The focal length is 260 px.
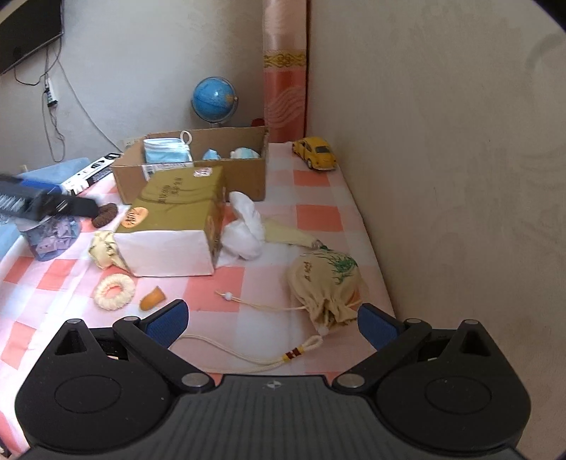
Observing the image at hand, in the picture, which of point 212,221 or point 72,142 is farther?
point 72,142

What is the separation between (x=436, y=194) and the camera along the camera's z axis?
0.551 feet

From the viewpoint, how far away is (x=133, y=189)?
1.119ft

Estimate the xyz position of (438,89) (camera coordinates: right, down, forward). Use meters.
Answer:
(0.121, -0.114, 0.144)

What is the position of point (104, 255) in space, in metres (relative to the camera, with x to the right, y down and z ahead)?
(-0.190, 0.014, 0.247)

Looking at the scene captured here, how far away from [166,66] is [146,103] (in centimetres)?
23.0

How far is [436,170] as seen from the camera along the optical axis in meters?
0.165

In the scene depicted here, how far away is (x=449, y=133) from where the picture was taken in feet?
0.470

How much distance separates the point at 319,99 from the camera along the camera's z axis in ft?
1.992

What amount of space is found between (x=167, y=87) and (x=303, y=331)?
1382 millimetres

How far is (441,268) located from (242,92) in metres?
1.290

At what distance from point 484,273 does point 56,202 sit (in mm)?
272

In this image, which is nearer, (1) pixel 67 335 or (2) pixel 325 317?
(1) pixel 67 335

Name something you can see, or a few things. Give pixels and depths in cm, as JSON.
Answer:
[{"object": "cream drawstring pouch", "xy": [325, 283], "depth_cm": 22.1}, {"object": "yellow toy car", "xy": [316, 151], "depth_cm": 42.6}, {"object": "brown scrunchie", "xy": [105, 214], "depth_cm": 32.2}, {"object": "checked table", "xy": [311, 215], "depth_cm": 33.3}, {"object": "cream scrunchie", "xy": [115, 291], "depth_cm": 23.4}, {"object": "gold tissue pack", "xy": [176, 219], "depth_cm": 22.8}]

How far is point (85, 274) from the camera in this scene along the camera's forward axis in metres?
0.252

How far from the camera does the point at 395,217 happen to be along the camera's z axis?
0.790ft

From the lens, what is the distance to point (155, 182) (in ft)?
0.935
